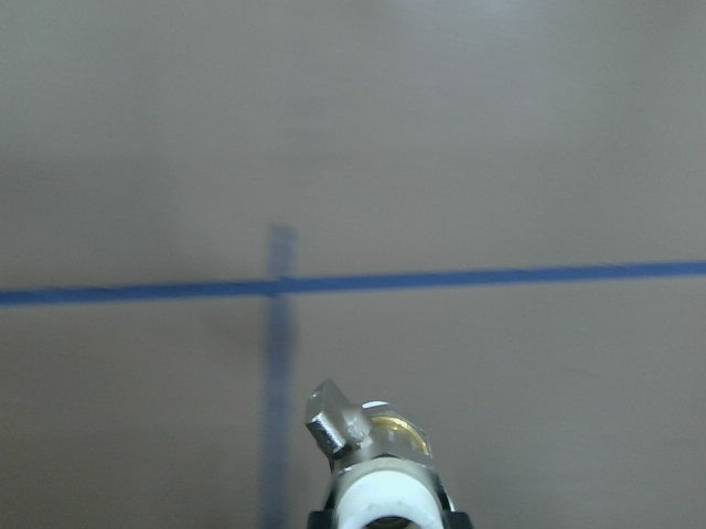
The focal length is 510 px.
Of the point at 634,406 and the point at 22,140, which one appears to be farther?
the point at 634,406

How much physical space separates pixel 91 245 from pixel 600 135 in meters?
0.325

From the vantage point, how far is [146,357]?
0.992 feet

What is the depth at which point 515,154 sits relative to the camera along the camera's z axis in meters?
0.326

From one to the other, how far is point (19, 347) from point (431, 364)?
0.244 m

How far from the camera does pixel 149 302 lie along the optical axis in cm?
30.4

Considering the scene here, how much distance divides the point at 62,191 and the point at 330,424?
22.1 centimetres

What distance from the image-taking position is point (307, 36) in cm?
31.7

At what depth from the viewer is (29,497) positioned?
29.3 cm

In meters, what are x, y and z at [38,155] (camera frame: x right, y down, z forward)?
(-0.185, -0.065, 0.301)

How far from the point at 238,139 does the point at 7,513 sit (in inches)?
10.04

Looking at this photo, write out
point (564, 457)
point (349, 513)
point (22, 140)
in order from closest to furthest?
point (349, 513) < point (22, 140) < point (564, 457)

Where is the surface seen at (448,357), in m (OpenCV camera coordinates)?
(0.059, 0.057, 0.318)

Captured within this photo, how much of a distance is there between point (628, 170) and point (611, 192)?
19 mm

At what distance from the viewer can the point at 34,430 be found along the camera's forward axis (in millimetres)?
295

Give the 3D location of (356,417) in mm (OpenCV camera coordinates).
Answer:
(2, 59, 200)

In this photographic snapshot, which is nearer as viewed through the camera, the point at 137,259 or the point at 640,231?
the point at 137,259

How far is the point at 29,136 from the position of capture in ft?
0.986

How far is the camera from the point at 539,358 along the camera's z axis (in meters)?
0.322

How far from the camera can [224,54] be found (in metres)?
0.312

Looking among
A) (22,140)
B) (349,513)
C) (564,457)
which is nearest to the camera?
(349,513)

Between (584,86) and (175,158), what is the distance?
0.262m

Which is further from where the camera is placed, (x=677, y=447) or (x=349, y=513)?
(x=677, y=447)
